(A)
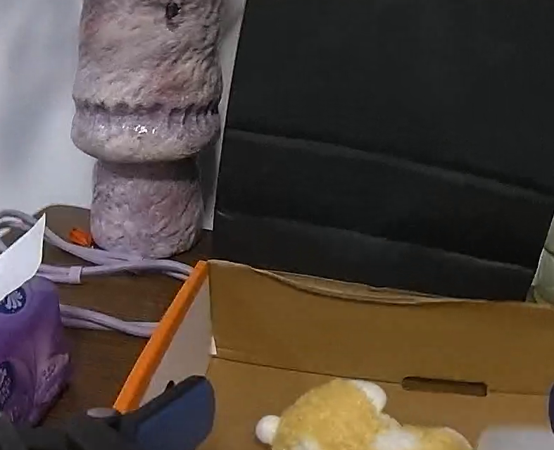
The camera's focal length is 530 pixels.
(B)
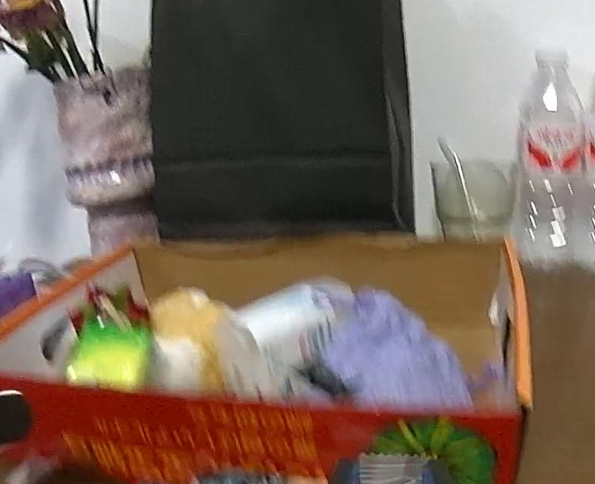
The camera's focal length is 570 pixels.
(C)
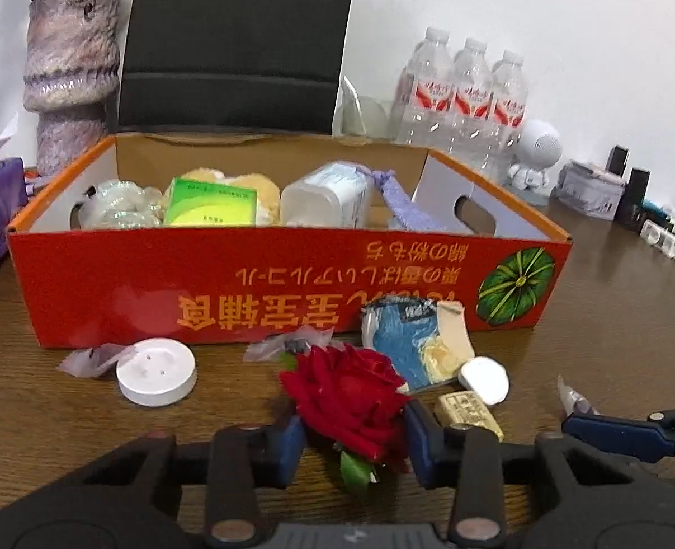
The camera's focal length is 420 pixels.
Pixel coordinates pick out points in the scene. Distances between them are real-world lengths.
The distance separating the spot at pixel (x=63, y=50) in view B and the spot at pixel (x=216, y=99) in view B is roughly 7.8 inches.
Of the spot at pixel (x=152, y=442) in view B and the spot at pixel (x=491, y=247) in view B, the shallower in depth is the spot at pixel (x=152, y=442) in view B.
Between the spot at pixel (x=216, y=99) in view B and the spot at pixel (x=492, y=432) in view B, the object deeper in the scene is the spot at pixel (x=216, y=99) in view B.
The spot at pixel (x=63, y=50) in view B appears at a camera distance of 22.3 inches.
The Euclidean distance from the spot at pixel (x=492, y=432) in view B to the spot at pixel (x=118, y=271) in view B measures 14.1 inches.
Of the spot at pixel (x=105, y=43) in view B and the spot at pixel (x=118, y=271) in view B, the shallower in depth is the spot at pixel (x=118, y=271) in view B.
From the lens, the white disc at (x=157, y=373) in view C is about 7.0 inches away.
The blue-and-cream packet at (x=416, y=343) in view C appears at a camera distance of 8.3 inches.
